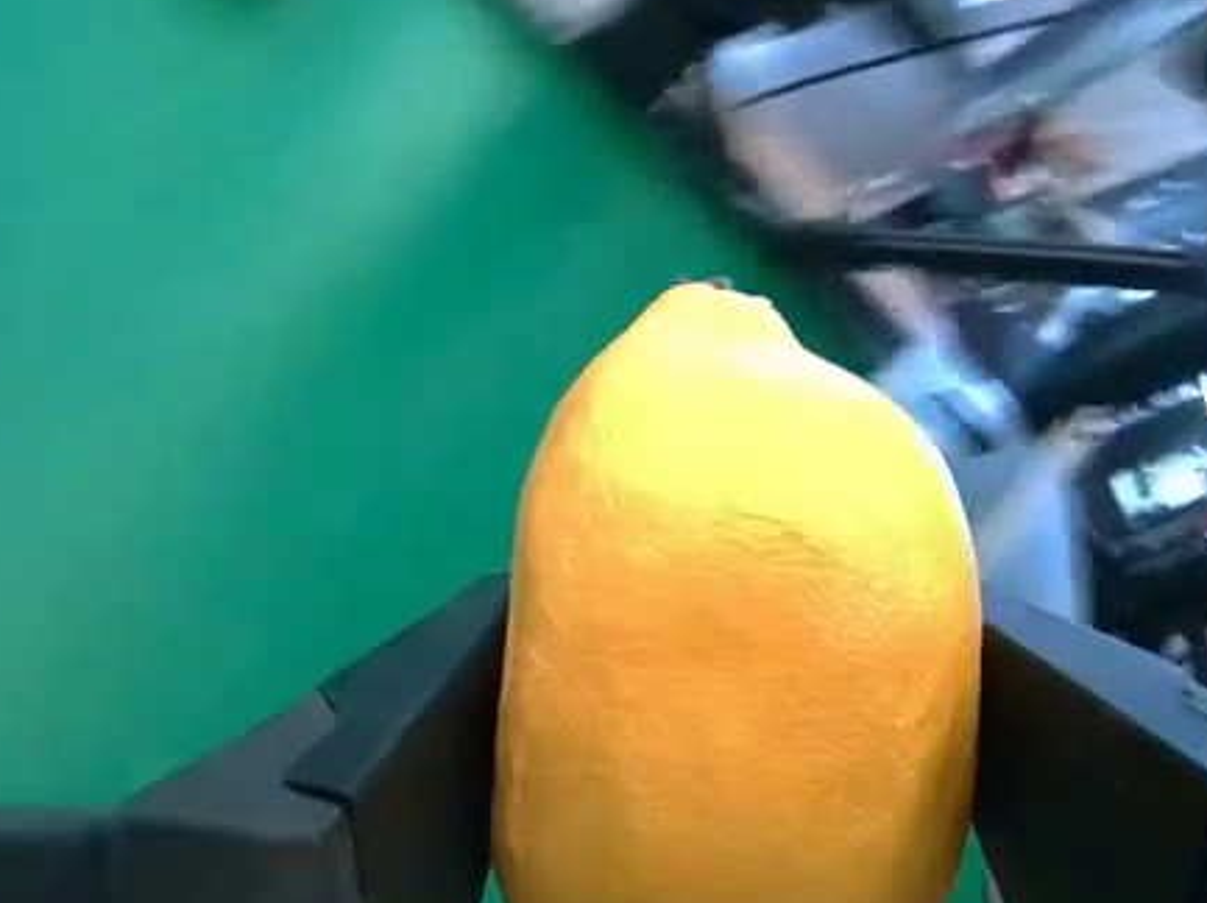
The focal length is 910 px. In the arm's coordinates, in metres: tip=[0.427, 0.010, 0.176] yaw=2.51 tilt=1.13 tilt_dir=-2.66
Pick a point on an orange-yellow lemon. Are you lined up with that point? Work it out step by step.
Orange-yellow lemon: pixel (742, 628)
Spot straight below the gripper: (170, 844)
Offset right in the image ≈ -0.023 m (measured in the arm's xy plane; from this camera angle, the point appears right of the landing spot)
Offset up in the image ≈ -0.016 m (measured in the arm's xy plane; from this camera angle, the point appears above the landing spot)
Image right, in the arm's axes = (cos(yaw), sin(yaw)) = (cos(2.51), sin(2.51)) = (-0.807, 0.590)
Image up, in the arm's axes = (-sin(yaw), cos(yaw)) = (-0.590, -0.807)
Move = offset right × image right + offset up × image up = -0.023 × (-0.807, 0.590) + (-0.016) × (-0.590, -0.807) = (0.028, -0.001) m
Target = tip + move = (0.427, 0.010) + (0.028, -0.001) = (0.455, 0.009) m
Distance to move = √(0.028² + (-0.001)²) = 0.028 m
Lined up (within 0.02 m)? 0.028 ≥ 0.02, so no
